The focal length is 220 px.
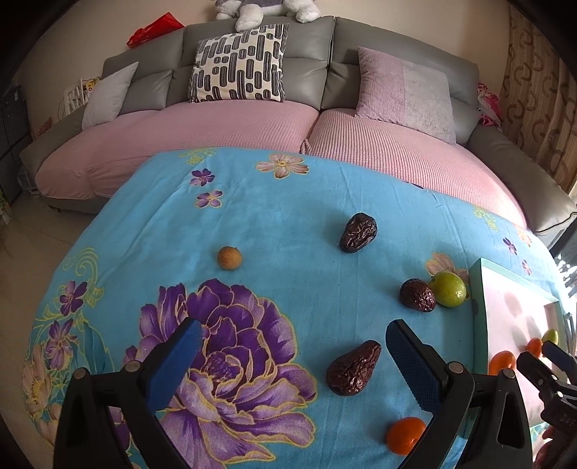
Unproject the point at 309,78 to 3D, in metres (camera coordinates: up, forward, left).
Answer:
(0.738, 0.712, -0.070)

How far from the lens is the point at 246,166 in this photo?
1.149ft

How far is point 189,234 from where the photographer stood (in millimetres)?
251

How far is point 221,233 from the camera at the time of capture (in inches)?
10.10

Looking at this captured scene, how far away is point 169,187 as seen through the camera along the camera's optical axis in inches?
11.95

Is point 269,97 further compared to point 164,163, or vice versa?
point 269,97

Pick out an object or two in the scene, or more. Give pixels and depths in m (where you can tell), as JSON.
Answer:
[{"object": "round green fruit", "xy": [449, 289], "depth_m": 0.200}, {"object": "little tan longan", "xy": [229, 257], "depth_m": 0.218}, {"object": "wrinkled dark date", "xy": [353, 367], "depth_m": 0.149}, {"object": "grey sofa", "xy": [306, 75], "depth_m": 0.702}, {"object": "flowered blue cloth", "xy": [288, 216], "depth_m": 0.283}, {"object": "orange", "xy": [405, 435]}]

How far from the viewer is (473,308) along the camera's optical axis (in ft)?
0.672

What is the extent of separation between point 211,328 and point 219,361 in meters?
0.031

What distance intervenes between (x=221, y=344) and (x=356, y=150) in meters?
0.464

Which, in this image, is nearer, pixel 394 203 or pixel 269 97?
pixel 394 203

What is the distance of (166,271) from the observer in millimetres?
214

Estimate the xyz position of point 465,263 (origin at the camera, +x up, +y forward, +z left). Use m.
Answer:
(-0.014, 0.259, -0.261)

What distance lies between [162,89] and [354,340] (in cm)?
132.2

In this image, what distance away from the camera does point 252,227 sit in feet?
0.875

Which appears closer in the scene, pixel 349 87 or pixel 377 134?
pixel 377 134

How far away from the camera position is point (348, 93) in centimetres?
71.4

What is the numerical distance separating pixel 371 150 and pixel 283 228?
0.336m
